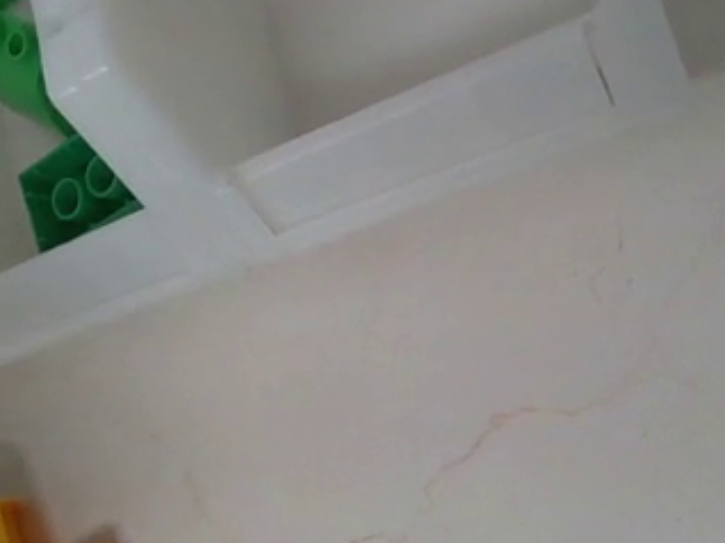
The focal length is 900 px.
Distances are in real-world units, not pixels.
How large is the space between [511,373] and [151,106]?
4.38 inches

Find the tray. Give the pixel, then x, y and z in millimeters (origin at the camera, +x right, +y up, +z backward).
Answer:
[411, 126], at (11, 32, -208)

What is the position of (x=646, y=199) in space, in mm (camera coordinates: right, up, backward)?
(70, 17, -222)

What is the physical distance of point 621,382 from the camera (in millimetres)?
220

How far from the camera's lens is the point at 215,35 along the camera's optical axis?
244 mm

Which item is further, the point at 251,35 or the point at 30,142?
the point at 30,142

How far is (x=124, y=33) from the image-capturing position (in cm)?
21.1

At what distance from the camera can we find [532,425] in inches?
9.06

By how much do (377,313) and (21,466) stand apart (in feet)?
0.518

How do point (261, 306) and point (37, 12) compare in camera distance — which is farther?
point (261, 306)

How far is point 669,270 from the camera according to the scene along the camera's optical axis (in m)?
0.217

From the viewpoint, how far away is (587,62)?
0.191 metres

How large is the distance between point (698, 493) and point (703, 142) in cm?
8.4

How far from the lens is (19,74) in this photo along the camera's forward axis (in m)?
0.291

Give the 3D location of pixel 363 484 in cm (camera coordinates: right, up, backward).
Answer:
(0.0, -6.2, -25.3)

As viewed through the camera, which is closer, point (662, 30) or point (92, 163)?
point (662, 30)

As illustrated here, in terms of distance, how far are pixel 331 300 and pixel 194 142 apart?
0.066m

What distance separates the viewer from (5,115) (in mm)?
333
